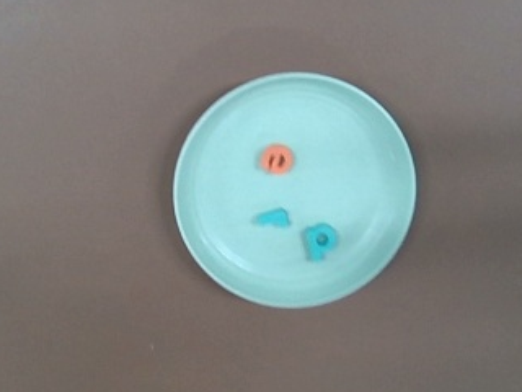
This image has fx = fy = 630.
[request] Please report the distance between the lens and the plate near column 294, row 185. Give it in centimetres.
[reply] 53.8 centimetres from the camera.
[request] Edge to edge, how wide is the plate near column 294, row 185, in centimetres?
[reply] 19.9 centimetres wide.
